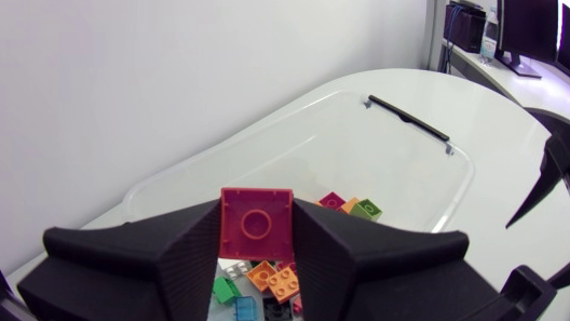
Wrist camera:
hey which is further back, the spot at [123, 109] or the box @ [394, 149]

The spot at [123, 109]

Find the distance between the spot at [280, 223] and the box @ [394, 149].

20.7 cm

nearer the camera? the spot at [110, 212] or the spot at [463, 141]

The spot at [110, 212]

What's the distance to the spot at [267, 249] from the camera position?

9.8 cm

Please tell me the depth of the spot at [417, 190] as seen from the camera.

25.1 cm

